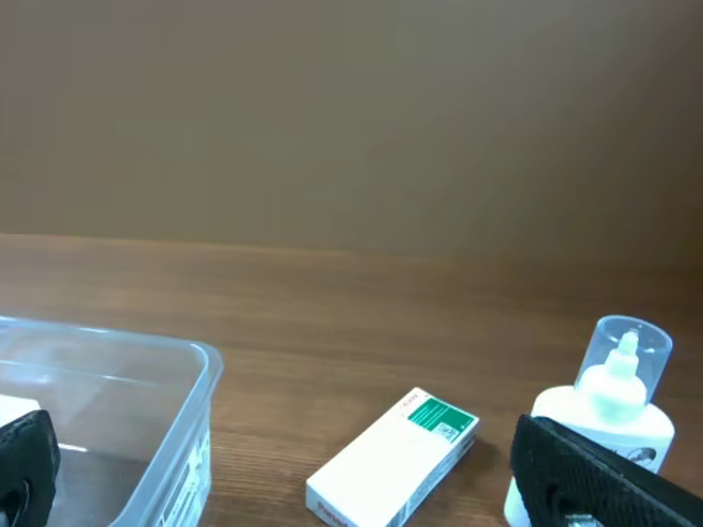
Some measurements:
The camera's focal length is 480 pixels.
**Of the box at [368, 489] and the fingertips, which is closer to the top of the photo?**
the fingertips

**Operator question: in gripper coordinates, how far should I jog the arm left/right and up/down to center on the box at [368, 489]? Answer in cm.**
4.0 centimeters right, 16.1 centimeters down

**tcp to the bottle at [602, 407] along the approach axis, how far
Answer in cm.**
10.3 centimeters

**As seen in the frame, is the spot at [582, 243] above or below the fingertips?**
above

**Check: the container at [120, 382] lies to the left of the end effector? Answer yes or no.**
yes

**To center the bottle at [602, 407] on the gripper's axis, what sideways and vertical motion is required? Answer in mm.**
144 millimeters right, 84 millimeters down

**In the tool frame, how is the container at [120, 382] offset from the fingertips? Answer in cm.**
11.5 centimeters left, 12.8 centimeters down, 17.4 centimeters forward

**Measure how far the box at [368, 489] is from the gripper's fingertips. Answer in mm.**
206 millimeters

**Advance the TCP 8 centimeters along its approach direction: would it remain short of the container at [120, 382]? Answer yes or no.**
yes

